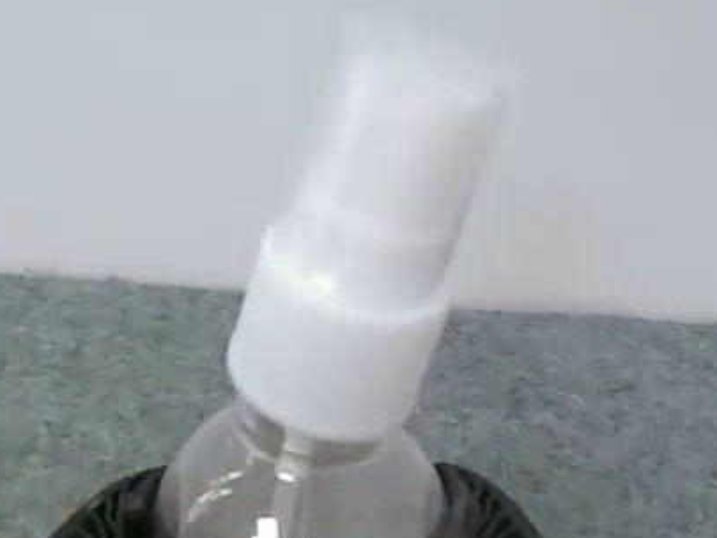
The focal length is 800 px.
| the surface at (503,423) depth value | 259 mm |
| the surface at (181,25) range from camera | 255 mm |
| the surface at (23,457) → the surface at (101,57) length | 129 mm |
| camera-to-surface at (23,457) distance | 234 mm |
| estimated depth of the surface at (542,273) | 302 mm |
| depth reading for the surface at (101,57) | 262 mm |
